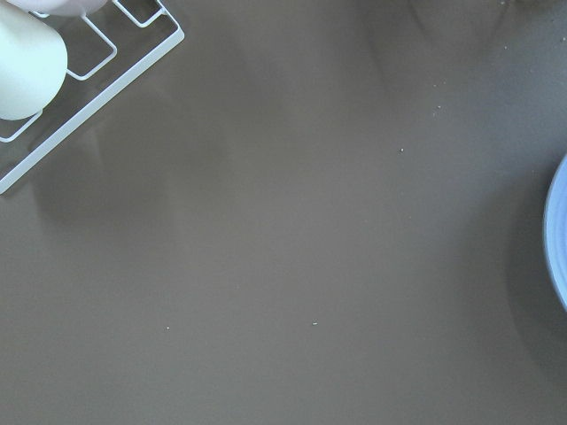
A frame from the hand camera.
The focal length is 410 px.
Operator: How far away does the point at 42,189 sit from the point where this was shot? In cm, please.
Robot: 37.5
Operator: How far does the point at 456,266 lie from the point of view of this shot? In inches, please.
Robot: 13.2
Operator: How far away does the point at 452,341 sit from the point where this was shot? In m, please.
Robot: 0.329
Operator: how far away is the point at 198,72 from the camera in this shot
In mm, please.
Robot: 374
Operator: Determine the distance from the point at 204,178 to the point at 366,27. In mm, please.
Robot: 196
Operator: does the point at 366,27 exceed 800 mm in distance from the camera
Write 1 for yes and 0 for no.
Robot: 0
